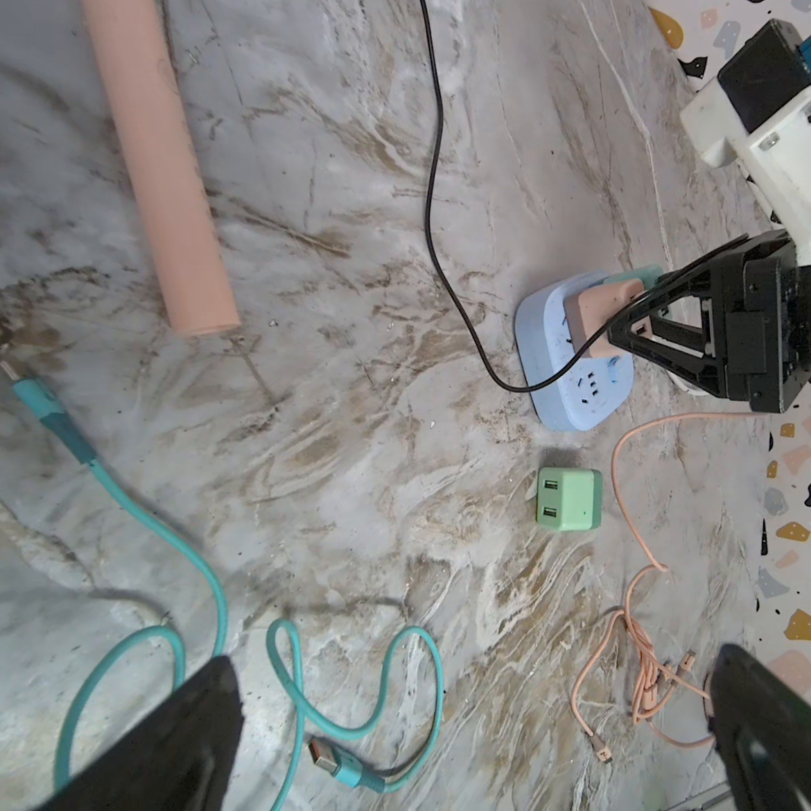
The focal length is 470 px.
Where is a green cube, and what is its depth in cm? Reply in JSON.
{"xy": [568, 500], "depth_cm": 32.2}
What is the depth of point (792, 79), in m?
0.189
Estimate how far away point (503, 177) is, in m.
0.320
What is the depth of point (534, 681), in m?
0.333
